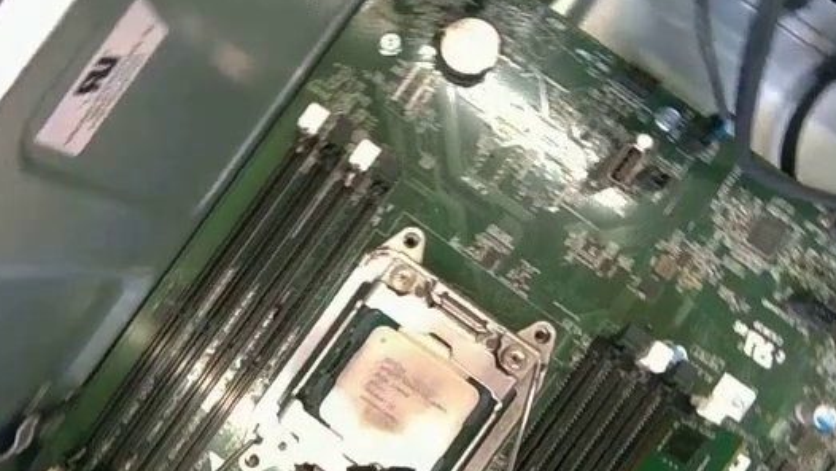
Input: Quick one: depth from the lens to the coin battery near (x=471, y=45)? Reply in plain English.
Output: The distance between the lens and the coin battery near (x=471, y=45) is 22 cm.
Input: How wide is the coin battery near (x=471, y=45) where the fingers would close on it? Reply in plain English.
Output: The real width of the coin battery near (x=471, y=45) is roughly 2 cm.
